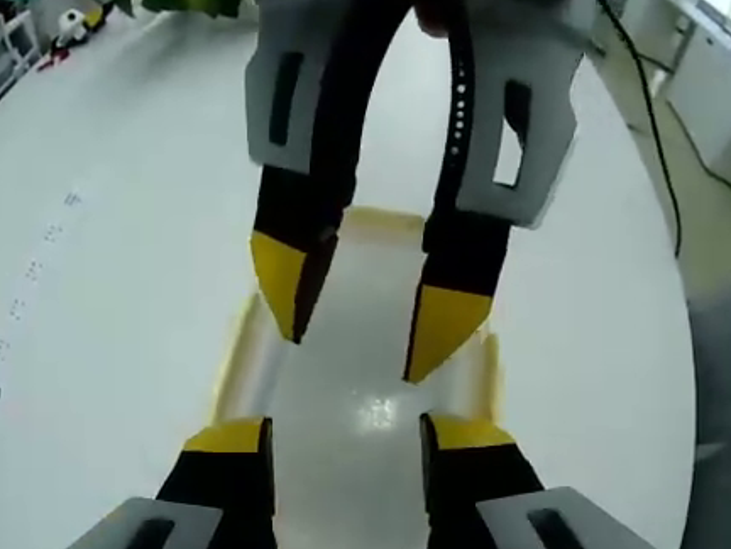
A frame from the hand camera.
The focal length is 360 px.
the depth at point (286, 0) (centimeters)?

Around 7.3 cm

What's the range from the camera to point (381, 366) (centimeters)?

Around 21.5 cm

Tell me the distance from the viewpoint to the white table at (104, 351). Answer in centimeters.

Around 20.7 cm

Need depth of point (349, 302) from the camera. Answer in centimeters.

Around 23.4 cm

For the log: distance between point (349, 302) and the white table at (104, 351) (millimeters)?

Around 185 mm

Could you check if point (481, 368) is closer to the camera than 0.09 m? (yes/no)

No

